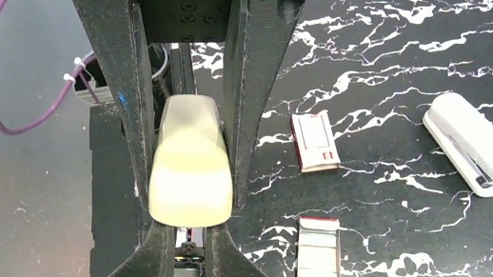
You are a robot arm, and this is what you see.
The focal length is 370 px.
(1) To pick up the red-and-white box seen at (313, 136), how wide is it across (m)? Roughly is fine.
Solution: 0.04
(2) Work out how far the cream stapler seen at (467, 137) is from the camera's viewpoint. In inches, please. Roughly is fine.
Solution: 14
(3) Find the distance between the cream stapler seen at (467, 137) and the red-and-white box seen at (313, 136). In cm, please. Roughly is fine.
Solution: 14
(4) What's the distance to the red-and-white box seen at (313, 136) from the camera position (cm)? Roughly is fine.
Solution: 41
